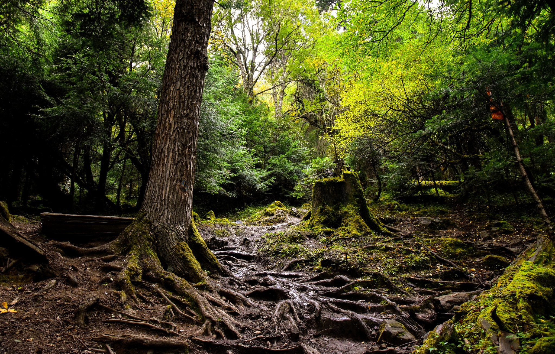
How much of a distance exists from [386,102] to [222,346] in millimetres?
10717

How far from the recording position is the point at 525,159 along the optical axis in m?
6.01

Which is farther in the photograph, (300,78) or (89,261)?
(300,78)

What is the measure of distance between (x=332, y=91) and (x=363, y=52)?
483 inches

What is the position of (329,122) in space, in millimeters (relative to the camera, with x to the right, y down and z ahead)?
(4723, -4906, 22203)

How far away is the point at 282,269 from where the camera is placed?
19.8 ft

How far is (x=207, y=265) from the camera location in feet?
16.4

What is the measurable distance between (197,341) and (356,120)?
1209 centimetres

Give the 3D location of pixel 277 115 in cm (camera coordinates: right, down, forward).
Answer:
(-4, -586, 2339)

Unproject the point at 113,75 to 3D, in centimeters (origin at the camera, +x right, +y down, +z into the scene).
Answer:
(-772, -477, 1162)

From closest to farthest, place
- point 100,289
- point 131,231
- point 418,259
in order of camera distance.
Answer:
point 100,289 → point 131,231 → point 418,259

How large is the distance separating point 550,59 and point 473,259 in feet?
12.9

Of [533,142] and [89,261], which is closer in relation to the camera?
[89,261]

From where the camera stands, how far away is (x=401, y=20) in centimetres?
507

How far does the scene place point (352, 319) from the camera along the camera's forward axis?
3699 millimetres

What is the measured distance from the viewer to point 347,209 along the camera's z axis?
8273mm

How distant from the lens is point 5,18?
7.28 metres

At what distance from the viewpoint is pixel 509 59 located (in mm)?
4609

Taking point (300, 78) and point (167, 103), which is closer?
point (167, 103)

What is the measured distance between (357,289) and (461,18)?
6.09 meters

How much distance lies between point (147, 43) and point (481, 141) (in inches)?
552

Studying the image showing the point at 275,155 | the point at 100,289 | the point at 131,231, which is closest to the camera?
the point at 100,289

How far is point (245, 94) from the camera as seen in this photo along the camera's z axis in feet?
63.2
